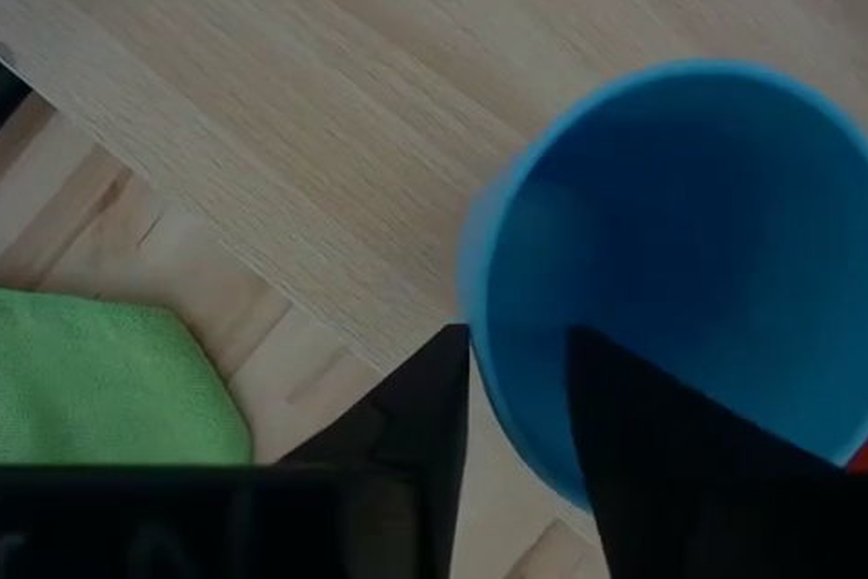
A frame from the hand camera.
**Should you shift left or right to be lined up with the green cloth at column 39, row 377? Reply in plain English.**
The side of the gripper that the green cloth at column 39, row 377 is on is the left.

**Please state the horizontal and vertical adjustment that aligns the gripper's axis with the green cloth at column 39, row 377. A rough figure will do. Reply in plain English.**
The in-plane displacement from the gripper axis to the green cloth at column 39, row 377 amounts to 0.25 m left and 0.11 m down.

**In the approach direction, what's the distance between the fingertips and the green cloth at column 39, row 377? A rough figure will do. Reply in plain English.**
Projected onto the approach axis, the distance from the fingertips to the green cloth at column 39, row 377 comes to 0.18 m.

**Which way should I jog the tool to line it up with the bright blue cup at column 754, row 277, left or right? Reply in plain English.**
Relative to the end effector, the bright blue cup at column 754, row 277 falls on the right.

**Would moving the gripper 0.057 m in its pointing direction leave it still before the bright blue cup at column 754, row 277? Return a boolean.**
false

